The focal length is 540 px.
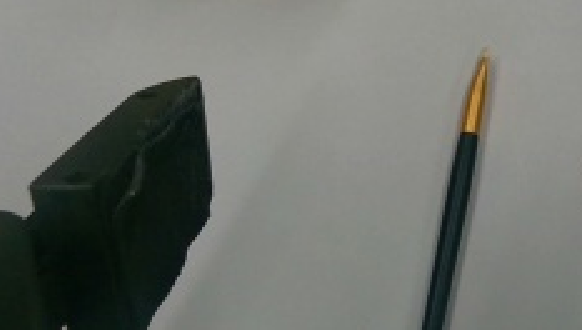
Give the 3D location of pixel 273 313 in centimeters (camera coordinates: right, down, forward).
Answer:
(-0.5, 5.2, 19.4)

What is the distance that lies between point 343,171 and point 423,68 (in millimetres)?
57

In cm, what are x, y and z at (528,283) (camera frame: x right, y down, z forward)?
(7.9, 4.0, 17.4)

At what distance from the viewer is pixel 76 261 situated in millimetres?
79

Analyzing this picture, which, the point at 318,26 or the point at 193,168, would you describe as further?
the point at 318,26

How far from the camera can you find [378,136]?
0.216 m

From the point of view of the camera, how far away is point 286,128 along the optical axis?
22.9cm

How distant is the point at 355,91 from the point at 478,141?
56mm

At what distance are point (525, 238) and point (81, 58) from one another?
0.224m

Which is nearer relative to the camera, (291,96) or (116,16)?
(291,96)

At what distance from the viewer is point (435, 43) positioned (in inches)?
9.03

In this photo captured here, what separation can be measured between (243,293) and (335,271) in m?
0.034

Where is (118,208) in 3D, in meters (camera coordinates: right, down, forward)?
(-0.023, 0.006, 0.079)

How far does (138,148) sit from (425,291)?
0.419 feet

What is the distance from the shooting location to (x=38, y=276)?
2.81 inches

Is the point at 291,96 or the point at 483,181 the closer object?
the point at 483,181

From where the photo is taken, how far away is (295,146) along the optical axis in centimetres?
22.4

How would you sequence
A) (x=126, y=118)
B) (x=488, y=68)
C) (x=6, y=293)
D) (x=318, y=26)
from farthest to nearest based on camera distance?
(x=318, y=26)
(x=488, y=68)
(x=126, y=118)
(x=6, y=293)

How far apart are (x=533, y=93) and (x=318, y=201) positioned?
0.096 metres

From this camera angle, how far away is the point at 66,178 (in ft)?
0.255

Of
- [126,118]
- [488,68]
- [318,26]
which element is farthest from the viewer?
[318,26]

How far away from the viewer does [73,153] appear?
0.084 m

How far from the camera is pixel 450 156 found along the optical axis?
0.666 ft
